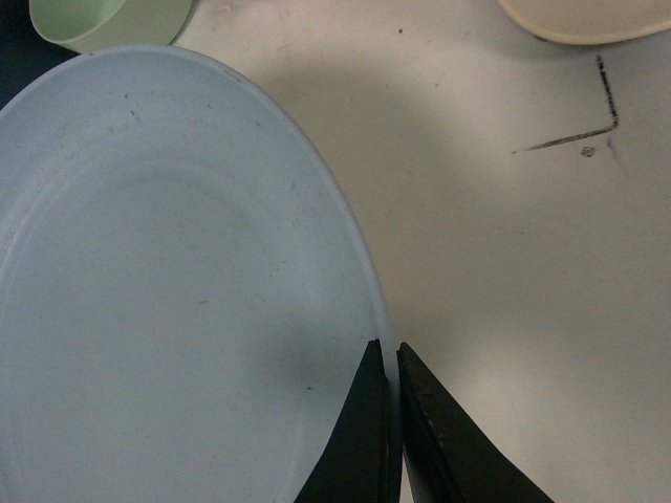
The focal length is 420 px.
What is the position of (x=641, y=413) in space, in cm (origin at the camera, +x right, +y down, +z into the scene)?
(11.1, 5.7, 15.0)

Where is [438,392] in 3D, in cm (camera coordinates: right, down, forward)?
(2.0, 2.6, 8.0)

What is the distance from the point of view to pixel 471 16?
20.6cm

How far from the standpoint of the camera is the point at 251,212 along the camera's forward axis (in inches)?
5.23

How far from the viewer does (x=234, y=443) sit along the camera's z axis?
0.425 ft

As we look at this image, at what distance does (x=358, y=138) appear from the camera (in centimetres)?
21.8

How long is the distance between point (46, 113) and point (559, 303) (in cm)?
21.6

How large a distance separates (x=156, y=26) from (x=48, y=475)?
263mm

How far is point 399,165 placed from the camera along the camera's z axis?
0.20 meters

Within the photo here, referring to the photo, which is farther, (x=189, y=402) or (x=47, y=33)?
(x=47, y=33)

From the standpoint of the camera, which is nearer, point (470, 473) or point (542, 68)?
point (470, 473)

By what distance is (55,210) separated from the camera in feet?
0.57

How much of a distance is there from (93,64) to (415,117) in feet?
0.46

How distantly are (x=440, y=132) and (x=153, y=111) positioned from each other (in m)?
0.13

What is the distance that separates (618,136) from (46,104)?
0.744 ft

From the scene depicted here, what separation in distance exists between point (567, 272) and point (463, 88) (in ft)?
0.32

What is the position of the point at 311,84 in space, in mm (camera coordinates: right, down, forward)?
(-14, -98, 237)

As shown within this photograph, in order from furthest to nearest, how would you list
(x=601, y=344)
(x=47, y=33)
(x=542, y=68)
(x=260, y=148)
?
1. (x=47, y=33)
2. (x=542, y=68)
3. (x=601, y=344)
4. (x=260, y=148)

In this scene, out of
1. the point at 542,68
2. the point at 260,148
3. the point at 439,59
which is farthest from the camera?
the point at 439,59

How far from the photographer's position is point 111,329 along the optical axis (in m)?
0.15

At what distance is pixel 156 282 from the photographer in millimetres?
147

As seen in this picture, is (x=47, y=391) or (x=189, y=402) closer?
(x=189, y=402)

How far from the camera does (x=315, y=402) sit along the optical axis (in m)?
0.12
